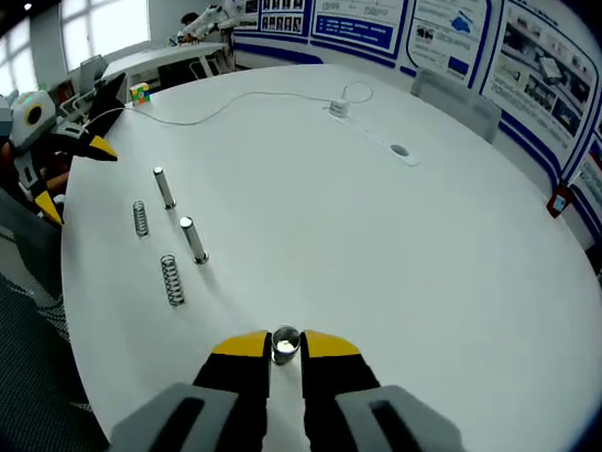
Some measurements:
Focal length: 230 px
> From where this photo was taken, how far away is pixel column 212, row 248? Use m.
It's 0.232 m away.
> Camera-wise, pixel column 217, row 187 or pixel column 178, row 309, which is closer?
Pretty sure it's pixel column 178, row 309.
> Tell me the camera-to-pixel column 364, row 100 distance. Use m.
The camera is 0.592 m from pixel column 364, row 100.
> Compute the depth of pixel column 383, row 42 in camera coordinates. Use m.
The camera is 1.610 m from pixel column 383, row 42.
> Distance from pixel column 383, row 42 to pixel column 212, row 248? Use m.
Around 2.428 m, point to point.
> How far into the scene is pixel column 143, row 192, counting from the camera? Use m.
That's 0.273 m.
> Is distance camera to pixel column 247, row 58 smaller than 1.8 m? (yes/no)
No
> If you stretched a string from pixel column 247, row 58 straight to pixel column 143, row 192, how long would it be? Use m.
The distance is about 4.298 m.
